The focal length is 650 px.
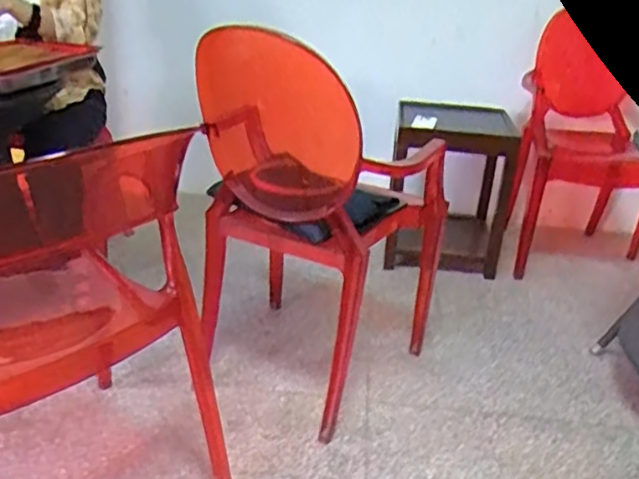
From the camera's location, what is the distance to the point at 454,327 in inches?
74.79

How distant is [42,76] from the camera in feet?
5.022

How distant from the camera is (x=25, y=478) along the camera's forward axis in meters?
1.310

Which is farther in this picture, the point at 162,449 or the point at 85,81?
the point at 85,81

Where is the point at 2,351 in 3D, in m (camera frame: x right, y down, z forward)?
(-0.494, 0.174, 1.014)

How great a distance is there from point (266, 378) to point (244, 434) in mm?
217

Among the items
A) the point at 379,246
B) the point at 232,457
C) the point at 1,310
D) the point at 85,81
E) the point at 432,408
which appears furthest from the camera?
the point at 379,246

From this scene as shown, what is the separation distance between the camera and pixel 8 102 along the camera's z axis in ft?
5.137

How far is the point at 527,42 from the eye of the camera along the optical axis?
2.412m

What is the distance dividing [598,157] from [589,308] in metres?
0.596

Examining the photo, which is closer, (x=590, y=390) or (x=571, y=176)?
(x=590, y=390)

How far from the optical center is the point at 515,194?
225.4cm

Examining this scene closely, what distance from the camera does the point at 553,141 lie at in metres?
2.244

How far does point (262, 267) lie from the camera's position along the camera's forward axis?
2.134 meters

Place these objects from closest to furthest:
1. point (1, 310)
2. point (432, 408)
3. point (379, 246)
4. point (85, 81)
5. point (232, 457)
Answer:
point (1, 310), point (232, 457), point (432, 408), point (85, 81), point (379, 246)

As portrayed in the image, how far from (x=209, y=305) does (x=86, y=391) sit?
34.7 centimetres

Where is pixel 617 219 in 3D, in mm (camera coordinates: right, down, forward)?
(1130, -75, 2472)

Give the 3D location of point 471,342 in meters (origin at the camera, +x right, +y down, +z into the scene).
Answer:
(0.429, 0.291, 1.847)

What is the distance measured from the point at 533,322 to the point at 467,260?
0.357 m

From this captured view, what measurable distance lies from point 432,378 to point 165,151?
0.995 meters

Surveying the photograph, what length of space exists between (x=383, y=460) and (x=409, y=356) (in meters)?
0.396

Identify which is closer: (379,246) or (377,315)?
(377,315)

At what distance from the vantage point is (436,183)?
1525 millimetres
